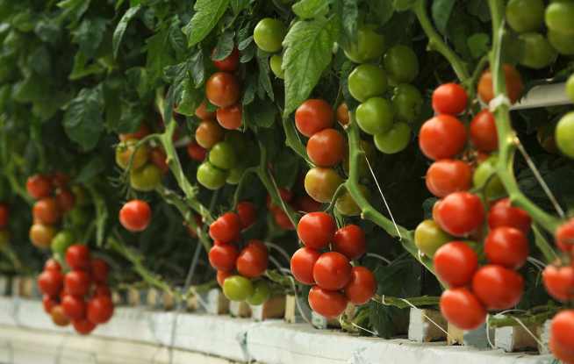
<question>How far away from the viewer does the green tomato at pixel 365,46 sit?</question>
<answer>1.83 metres</answer>
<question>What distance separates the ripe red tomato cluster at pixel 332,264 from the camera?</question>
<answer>1.86 metres</answer>
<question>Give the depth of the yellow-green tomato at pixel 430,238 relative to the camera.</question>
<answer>1.70 metres</answer>
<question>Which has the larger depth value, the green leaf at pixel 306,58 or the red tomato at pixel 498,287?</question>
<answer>the green leaf</answer>
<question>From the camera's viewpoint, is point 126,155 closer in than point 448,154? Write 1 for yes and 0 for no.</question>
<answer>0</answer>
